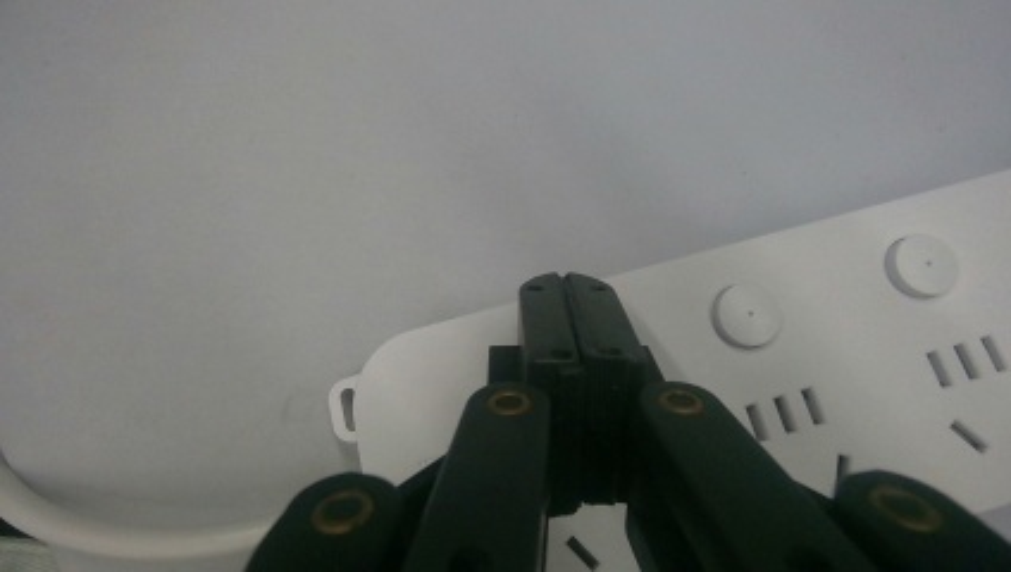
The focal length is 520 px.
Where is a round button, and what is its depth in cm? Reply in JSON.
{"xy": [921, 265], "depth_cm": 11.5}
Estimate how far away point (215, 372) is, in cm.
14.1
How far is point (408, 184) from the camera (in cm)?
15.5
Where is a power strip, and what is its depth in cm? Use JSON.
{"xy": [833, 320], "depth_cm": 11.4}
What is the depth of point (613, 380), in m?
0.071
